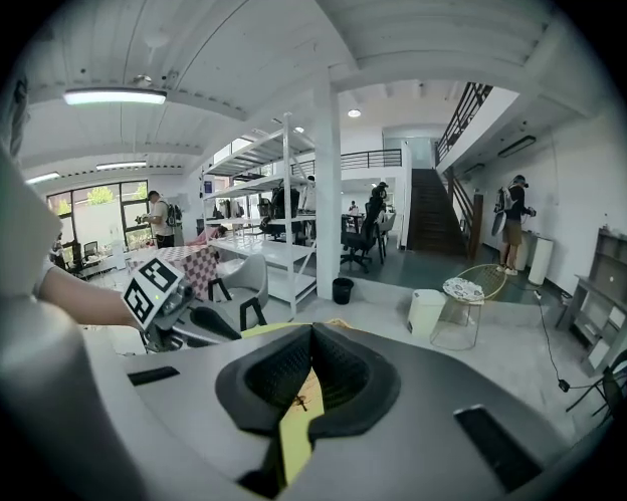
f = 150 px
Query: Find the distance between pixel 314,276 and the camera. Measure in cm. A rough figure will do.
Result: 213 centimetres
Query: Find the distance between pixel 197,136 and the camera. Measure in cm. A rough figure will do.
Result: 229 centimetres
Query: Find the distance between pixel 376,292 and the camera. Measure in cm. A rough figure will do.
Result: 171 centimetres
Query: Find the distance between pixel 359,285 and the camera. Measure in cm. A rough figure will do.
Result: 180 centimetres
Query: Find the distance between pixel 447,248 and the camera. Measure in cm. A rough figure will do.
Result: 257 centimetres
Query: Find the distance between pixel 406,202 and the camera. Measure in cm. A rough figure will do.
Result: 277 centimetres
